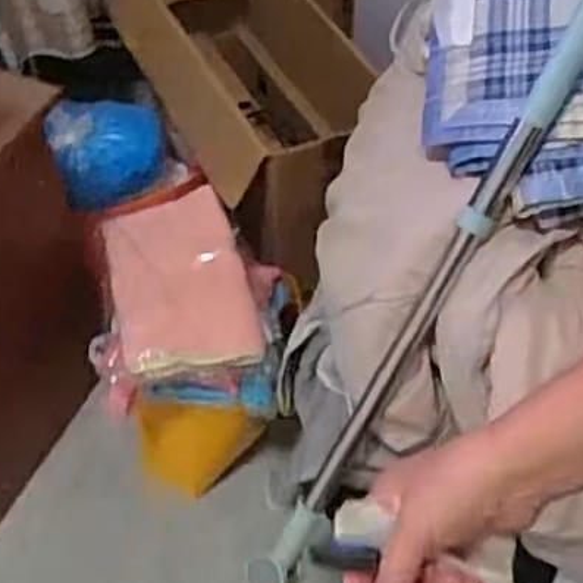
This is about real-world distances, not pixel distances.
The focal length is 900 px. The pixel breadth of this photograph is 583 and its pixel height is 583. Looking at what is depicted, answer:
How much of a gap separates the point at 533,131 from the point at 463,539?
0.423 meters

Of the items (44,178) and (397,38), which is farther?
(44,178)

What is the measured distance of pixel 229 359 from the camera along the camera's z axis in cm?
119.6

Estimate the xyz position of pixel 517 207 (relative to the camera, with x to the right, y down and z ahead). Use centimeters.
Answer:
(21.2, -7.8, 82.5)

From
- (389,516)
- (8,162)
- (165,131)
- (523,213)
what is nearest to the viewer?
(389,516)

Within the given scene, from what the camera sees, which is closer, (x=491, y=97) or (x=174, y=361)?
(x=491, y=97)

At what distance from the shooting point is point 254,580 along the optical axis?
38.08 inches

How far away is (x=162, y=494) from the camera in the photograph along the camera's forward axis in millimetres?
1382

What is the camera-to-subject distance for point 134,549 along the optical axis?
1.359 metres

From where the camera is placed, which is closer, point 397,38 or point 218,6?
point 397,38

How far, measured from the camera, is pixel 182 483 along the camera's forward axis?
1392mm

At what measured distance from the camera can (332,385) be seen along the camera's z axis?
100.1cm

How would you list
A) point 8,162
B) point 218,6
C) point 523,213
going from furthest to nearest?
point 218,6 > point 8,162 > point 523,213

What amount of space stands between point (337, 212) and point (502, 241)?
7.62 inches

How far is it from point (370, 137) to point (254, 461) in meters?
0.606

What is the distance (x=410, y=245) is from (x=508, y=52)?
0.213 m

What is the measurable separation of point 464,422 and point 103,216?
71.6 cm

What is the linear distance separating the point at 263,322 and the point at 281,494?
0.314 m

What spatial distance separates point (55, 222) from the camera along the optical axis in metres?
1.373

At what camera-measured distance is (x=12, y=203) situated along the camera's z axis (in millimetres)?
1334

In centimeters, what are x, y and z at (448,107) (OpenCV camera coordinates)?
(15.3, -17.8, 85.2)

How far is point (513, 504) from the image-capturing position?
1.662 feet

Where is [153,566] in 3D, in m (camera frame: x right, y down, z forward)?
(-0.194, 0.389, 1.359)
